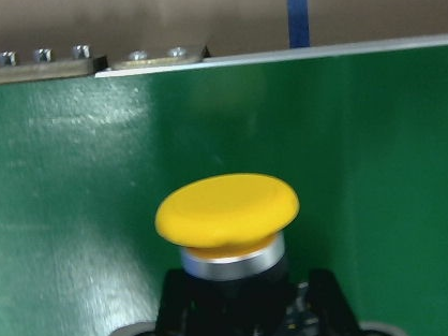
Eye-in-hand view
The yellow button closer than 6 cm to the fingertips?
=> Yes.
